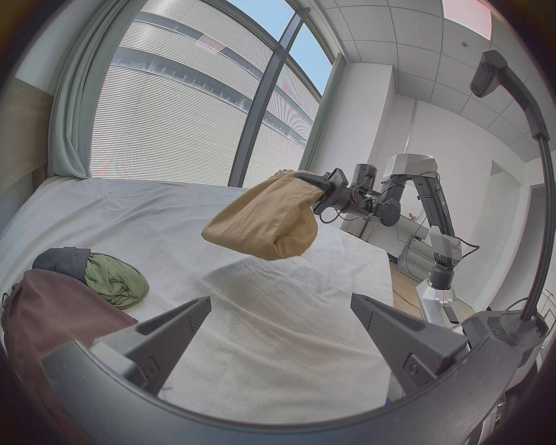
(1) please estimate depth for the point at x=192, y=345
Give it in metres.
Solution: 0.175 metres
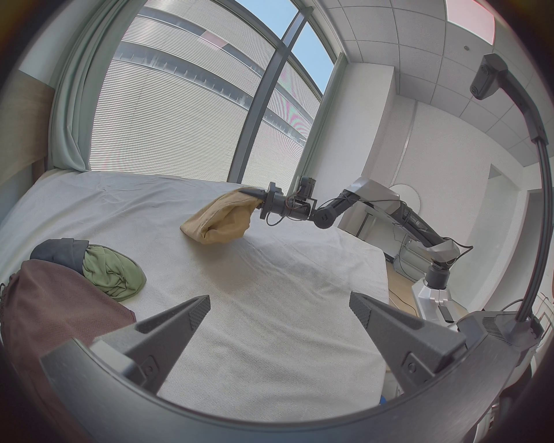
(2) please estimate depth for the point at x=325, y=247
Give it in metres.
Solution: 0.698 metres
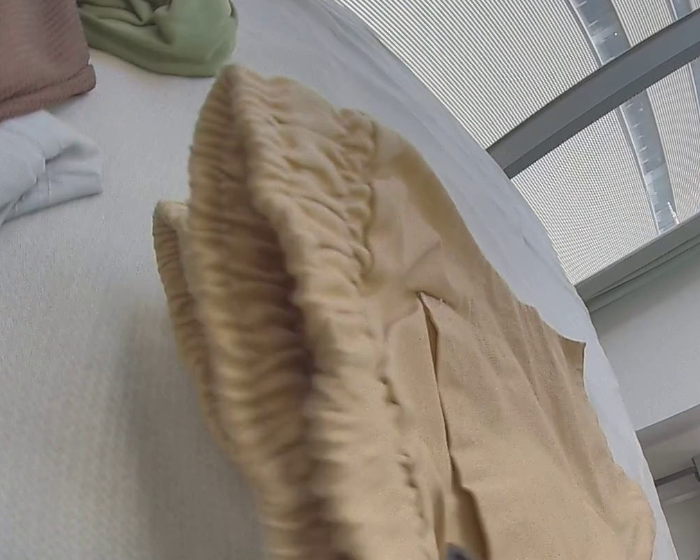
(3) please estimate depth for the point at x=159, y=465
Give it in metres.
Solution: 0.066 metres
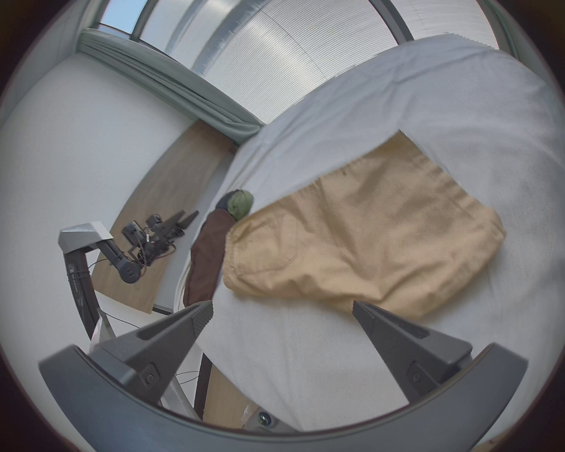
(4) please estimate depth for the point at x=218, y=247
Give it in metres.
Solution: 0.480 metres
